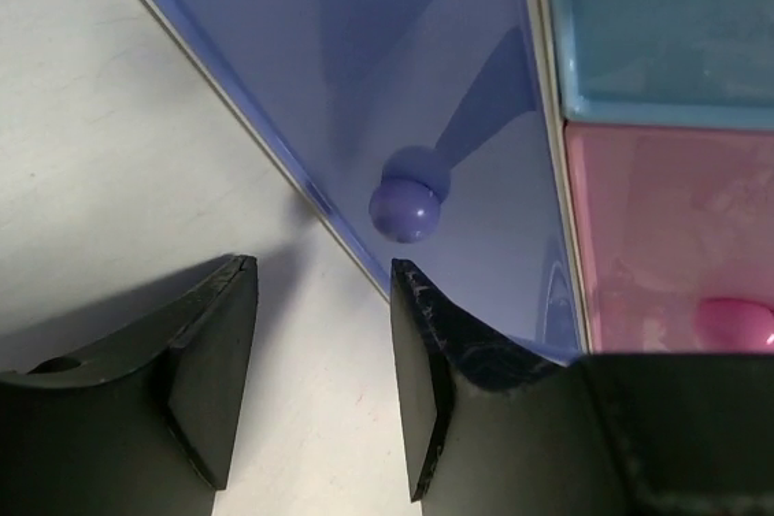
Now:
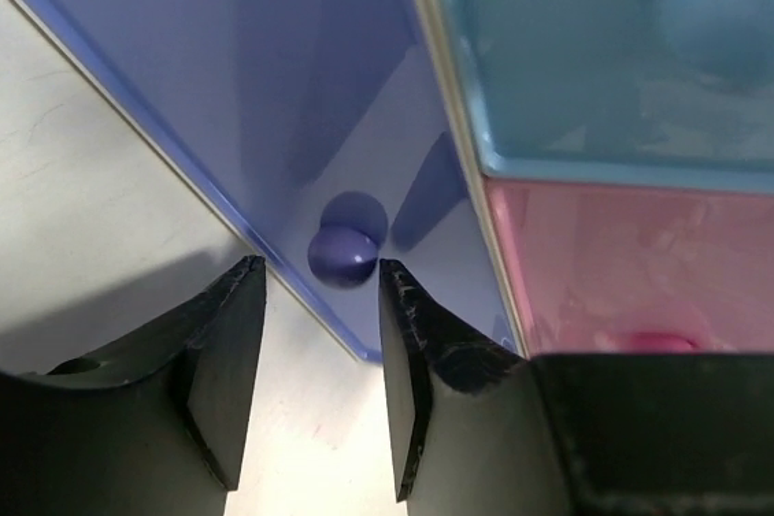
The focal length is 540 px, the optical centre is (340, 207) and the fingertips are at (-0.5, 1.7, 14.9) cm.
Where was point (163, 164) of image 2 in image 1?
[228, 111]
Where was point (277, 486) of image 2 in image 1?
[319, 451]
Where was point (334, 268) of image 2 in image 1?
[396, 223]
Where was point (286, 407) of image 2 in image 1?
[331, 373]
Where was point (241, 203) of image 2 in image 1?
[302, 153]
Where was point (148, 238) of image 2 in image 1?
[202, 197]
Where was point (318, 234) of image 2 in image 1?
[379, 188]
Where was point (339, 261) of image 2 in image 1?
[401, 215]
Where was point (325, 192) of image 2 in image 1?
[387, 142]
